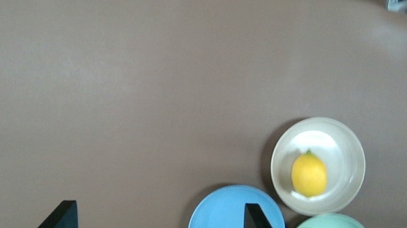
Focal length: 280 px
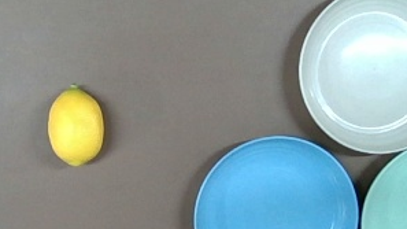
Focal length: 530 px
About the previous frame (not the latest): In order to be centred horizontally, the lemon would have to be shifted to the left.
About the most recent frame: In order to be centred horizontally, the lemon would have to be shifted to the right.
